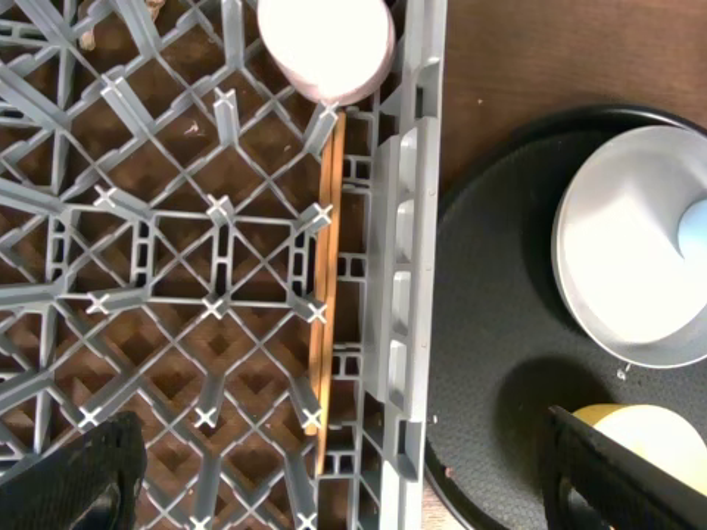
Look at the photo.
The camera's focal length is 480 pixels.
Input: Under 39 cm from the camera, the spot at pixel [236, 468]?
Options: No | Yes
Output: Yes
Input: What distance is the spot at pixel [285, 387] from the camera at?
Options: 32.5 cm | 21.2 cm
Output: 32.5 cm
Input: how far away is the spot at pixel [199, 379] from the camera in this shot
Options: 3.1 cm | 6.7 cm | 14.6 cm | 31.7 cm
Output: 31.7 cm
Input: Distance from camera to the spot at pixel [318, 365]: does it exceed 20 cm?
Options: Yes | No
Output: Yes
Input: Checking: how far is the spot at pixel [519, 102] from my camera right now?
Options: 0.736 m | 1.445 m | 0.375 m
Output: 0.375 m
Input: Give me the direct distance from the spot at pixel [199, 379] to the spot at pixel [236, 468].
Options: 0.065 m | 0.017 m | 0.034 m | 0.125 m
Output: 0.065 m
